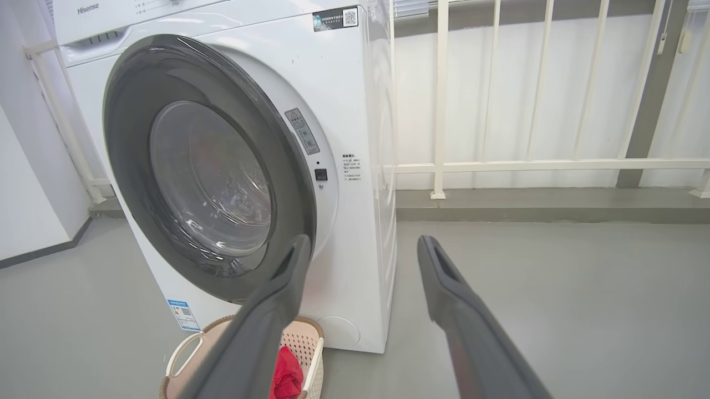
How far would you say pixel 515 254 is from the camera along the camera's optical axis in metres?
0.962

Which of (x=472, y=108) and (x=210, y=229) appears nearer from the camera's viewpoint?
(x=210, y=229)

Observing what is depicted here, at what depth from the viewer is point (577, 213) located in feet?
3.639

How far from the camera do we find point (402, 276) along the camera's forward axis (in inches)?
35.19

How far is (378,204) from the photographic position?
520 mm

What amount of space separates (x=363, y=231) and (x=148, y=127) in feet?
1.474

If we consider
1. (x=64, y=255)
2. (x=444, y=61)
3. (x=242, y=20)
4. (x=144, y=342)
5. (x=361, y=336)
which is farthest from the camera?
(x=64, y=255)

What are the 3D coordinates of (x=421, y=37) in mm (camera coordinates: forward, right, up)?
(1132, 287, 668)

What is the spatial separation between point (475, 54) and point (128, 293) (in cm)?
164.7

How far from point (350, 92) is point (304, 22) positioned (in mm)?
120

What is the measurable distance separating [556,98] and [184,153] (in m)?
1.376

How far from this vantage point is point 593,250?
918 millimetres

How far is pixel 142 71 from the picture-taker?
428 mm

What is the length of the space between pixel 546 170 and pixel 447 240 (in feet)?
1.895

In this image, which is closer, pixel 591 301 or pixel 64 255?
pixel 591 301

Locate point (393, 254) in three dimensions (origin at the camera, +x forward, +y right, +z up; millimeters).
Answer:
(830, 124, -176)

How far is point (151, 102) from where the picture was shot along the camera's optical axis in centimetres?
47.6

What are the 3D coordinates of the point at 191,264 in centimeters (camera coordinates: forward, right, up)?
(59.1, -35.3, -14.8)

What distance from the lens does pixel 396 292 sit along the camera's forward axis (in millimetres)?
826

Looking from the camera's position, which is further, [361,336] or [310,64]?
[361,336]

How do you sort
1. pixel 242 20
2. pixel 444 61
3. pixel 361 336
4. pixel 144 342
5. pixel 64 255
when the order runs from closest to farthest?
pixel 242 20 → pixel 361 336 → pixel 144 342 → pixel 444 61 → pixel 64 255

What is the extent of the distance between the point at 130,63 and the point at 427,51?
3.509ft

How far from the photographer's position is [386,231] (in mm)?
636
